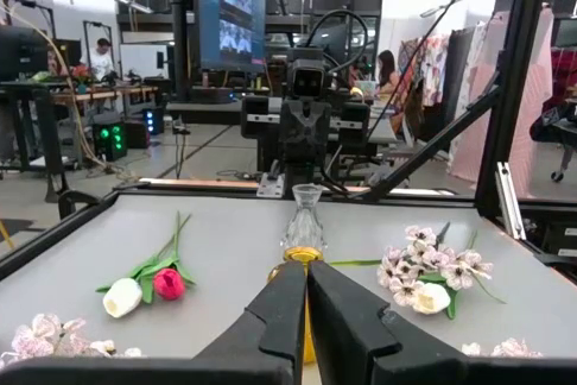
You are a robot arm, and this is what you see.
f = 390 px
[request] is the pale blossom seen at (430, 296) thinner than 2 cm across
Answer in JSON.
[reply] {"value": false}
